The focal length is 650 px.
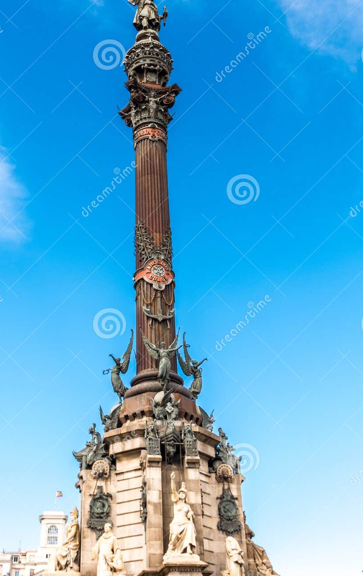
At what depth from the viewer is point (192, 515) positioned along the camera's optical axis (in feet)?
74.7

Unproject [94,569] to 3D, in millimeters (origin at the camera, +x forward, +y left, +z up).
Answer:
(24680, 3275, -10511)

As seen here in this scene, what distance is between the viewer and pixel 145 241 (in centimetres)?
3096

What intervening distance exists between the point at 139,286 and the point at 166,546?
1183 cm

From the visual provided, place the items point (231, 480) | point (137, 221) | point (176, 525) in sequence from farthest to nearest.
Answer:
point (137, 221) → point (231, 480) → point (176, 525)

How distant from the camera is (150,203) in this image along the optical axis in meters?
31.8

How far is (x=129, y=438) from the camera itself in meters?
26.4

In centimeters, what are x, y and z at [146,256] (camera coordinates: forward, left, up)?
(3063, 164, 149)

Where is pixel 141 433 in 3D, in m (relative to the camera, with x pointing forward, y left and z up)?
(26.22, 1.62, -5.80)

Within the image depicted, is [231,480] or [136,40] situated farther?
[136,40]

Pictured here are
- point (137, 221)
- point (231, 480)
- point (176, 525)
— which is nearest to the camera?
point (176, 525)

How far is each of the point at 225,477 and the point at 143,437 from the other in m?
3.82

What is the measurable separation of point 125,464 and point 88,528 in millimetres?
2738

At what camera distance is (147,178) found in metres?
32.3

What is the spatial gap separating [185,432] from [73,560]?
21.4 ft

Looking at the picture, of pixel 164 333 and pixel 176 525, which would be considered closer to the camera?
pixel 176 525

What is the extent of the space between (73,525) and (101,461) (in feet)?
8.94

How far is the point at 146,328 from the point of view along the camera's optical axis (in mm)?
29218

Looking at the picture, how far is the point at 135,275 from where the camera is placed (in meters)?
31.1

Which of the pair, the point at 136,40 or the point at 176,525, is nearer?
the point at 176,525

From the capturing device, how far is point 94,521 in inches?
1003

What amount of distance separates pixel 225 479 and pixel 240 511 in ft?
4.41

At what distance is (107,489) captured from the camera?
26057 millimetres
